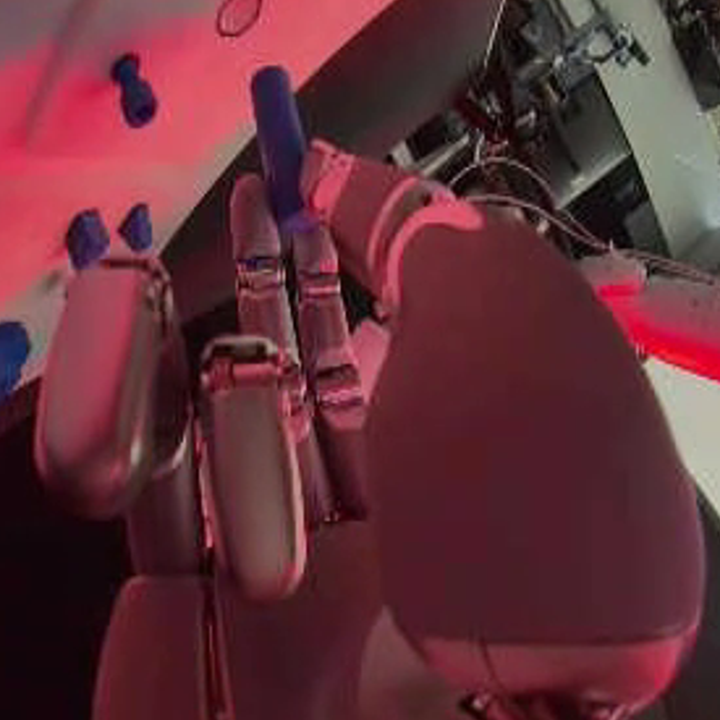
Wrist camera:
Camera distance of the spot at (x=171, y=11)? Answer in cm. 9.2 cm
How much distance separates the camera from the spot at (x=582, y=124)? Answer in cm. 106.8 cm
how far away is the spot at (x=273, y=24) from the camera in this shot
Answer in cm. 13.8 cm
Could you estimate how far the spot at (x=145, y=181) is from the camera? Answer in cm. 17.4 cm
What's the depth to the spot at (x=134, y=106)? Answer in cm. 9.8 cm
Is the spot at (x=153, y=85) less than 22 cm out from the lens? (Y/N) Y
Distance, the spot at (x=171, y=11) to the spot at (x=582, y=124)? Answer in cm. 149.1 cm
